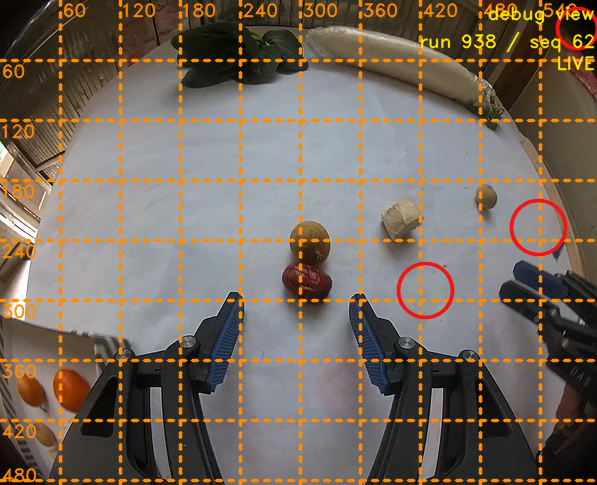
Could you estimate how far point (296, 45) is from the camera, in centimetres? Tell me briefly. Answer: Roughly 21.8 cm from the viewpoint.
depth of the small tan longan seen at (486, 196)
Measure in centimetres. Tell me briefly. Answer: The small tan longan seen at (486, 196) sits about 15.8 cm away.
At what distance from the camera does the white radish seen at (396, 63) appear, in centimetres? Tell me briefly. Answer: It's roughly 21.4 cm from the lens.
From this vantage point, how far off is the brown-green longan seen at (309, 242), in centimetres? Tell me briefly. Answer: That's 12.3 cm.
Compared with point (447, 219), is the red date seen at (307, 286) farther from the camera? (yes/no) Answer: No.
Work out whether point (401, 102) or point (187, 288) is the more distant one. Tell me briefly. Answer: Point (401, 102) is more distant.
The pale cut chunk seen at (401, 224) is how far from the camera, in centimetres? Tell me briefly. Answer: Around 13.2 cm.
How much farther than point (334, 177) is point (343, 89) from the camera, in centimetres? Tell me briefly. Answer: It's 5.1 cm farther away.
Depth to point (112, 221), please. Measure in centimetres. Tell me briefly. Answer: About 13.9 cm.
